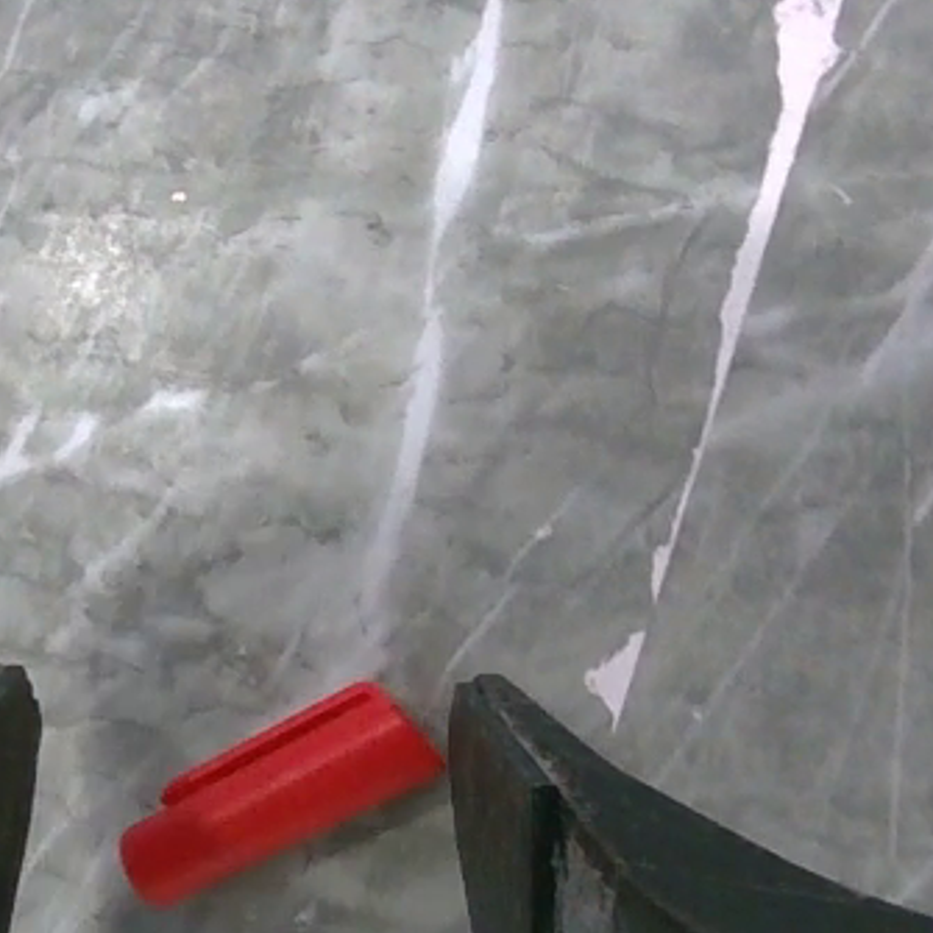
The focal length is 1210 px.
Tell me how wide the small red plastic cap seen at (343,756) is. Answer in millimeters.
That'd be about 15 millimeters.
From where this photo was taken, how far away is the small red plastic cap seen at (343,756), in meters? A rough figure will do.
0.15 meters or so.
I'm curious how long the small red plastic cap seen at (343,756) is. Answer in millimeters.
About 41 millimeters, I think.
